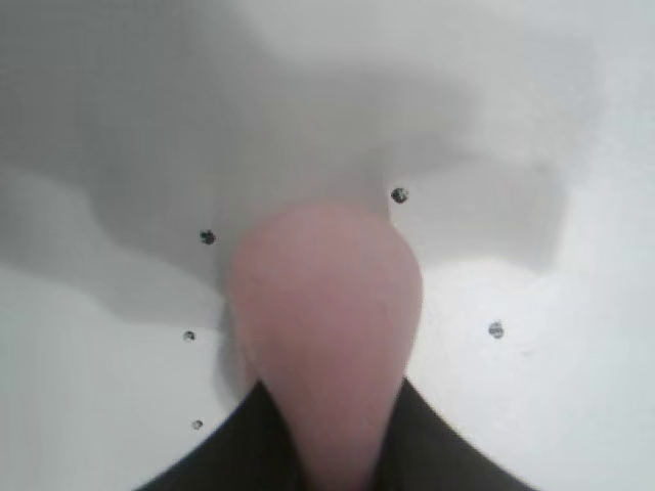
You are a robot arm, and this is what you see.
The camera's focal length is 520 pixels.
The surface at 471,472 and the surface at 221,449 sit about 3.3 cm from each other.
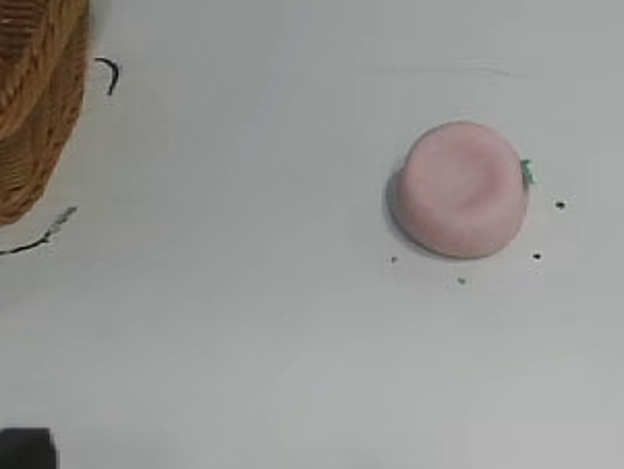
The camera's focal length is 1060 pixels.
The surface at 115,121 and the surface at 492,77 sit about 19.7 cm from each other.
